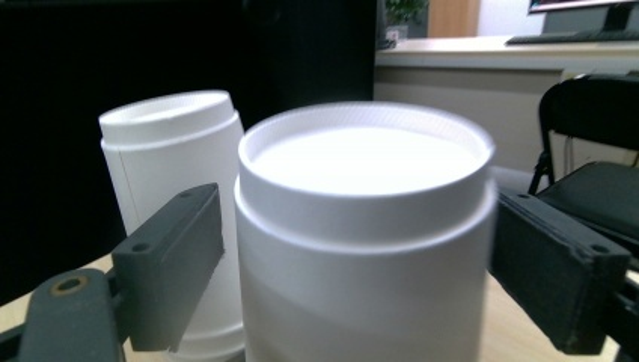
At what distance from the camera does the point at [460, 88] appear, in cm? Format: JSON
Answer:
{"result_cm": 144.9}
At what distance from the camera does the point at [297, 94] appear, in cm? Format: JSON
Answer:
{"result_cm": 143.1}
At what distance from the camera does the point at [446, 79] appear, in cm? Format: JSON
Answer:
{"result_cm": 147.6}
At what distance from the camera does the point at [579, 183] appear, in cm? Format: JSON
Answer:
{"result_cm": 91.8}
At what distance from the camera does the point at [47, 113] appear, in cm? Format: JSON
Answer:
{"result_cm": 94.4}
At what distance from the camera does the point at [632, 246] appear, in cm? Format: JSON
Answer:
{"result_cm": 70.0}
